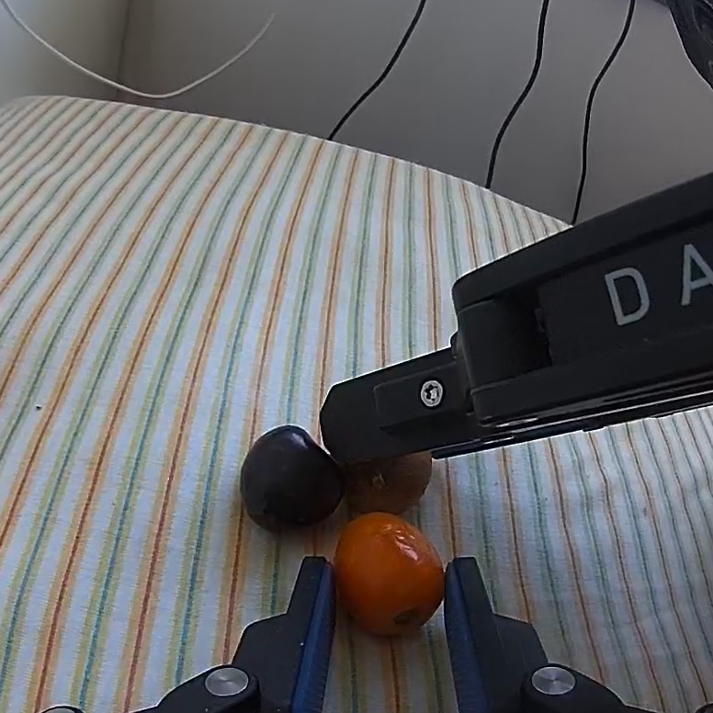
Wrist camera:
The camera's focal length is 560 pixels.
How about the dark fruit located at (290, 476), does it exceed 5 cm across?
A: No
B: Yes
A: No
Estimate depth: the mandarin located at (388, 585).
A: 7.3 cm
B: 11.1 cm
B: 11.1 cm
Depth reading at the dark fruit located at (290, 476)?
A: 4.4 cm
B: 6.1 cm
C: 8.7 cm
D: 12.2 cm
D: 12.2 cm
